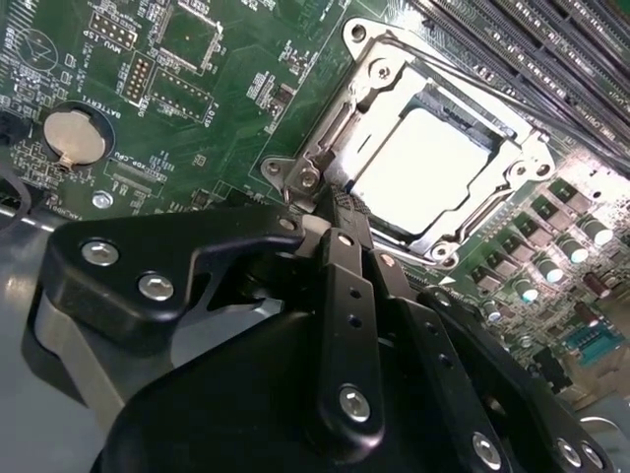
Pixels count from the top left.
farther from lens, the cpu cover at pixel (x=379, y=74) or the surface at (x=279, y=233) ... cpu cover at pixel (x=379, y=74)
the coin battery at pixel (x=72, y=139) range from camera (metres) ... 0.134
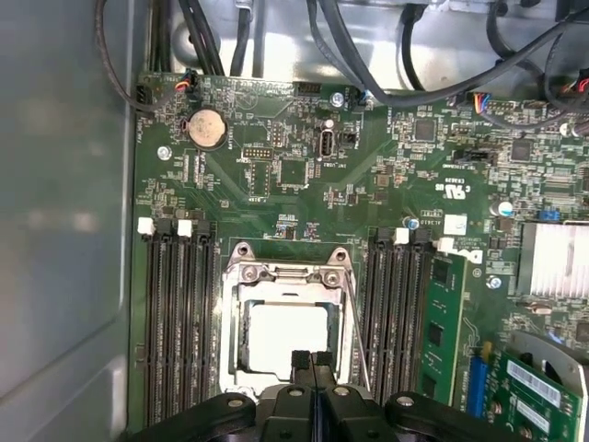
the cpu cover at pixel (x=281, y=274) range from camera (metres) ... 0.204
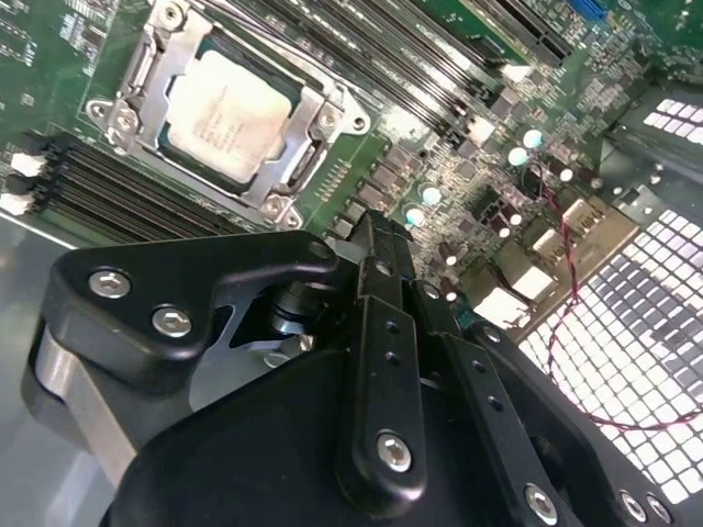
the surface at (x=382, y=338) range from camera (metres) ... 0.086
